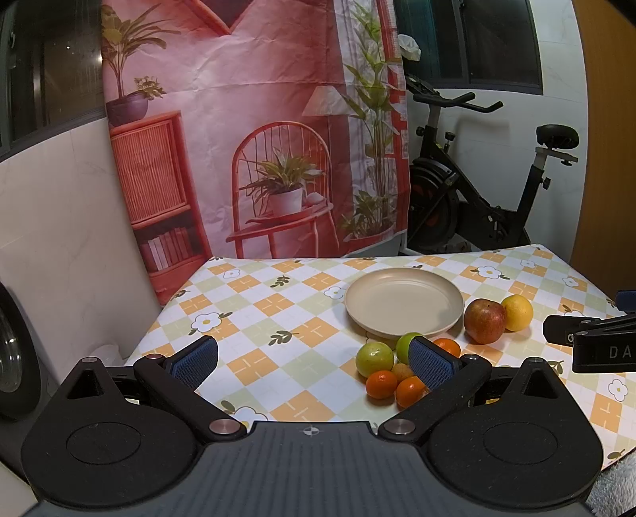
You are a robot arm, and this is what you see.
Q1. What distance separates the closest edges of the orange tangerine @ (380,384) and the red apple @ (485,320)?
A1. 14.1 cm.

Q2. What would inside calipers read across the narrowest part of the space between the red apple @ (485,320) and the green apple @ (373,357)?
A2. 12.7 cm.

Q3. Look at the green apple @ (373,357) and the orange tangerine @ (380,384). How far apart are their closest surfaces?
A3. 1.2 cm.

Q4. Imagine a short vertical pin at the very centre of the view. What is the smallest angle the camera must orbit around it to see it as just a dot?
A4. 64 degrees.

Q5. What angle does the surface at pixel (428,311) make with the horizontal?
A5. 1 degree.

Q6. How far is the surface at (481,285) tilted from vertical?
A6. 90 degrees.

